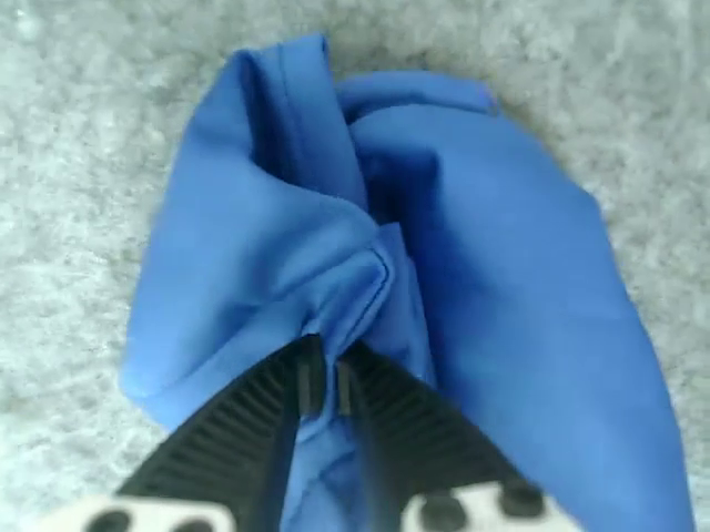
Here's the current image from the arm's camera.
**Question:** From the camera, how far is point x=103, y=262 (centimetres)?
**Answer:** About 16.3 centimetres.

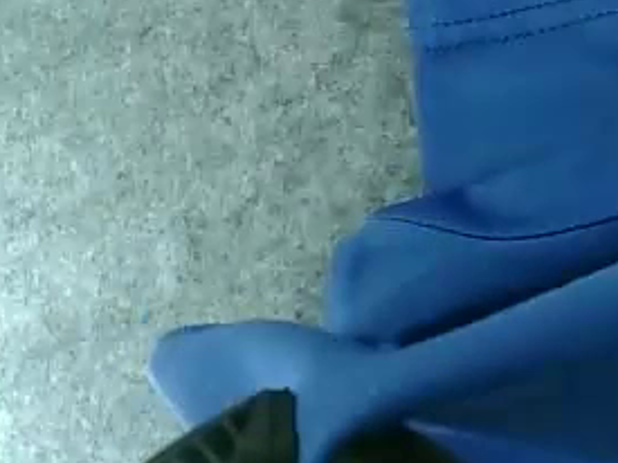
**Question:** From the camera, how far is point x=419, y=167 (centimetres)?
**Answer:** About 25.5 centimetres.

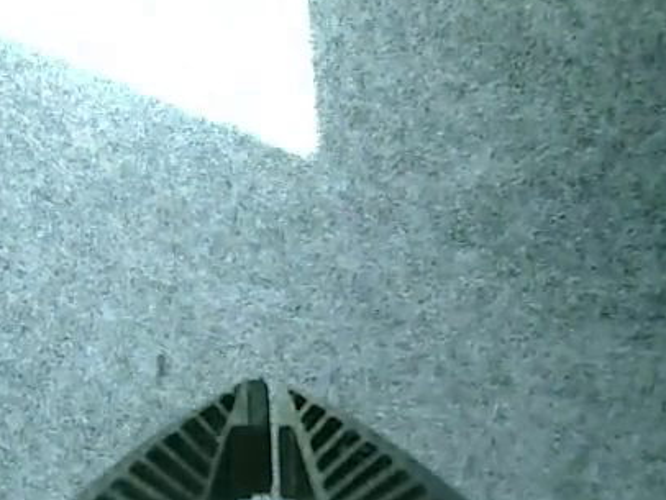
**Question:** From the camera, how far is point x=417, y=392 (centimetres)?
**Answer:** About 25.0 centimetres.

